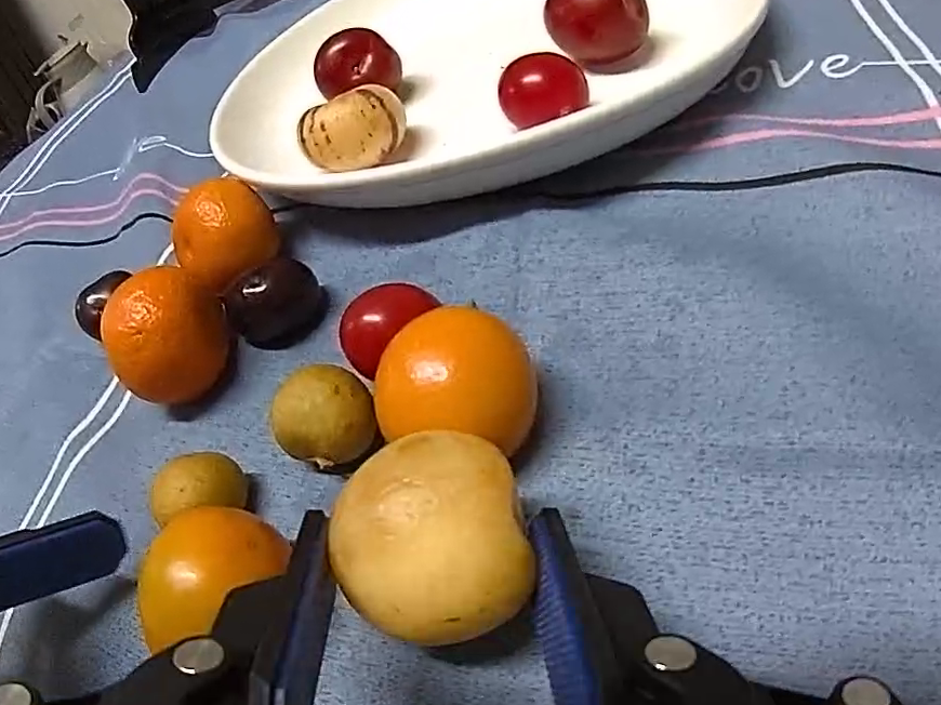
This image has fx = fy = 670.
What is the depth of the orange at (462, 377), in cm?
14.8
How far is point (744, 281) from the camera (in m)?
0.155
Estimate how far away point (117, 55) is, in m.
1.382
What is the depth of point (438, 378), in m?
0.139
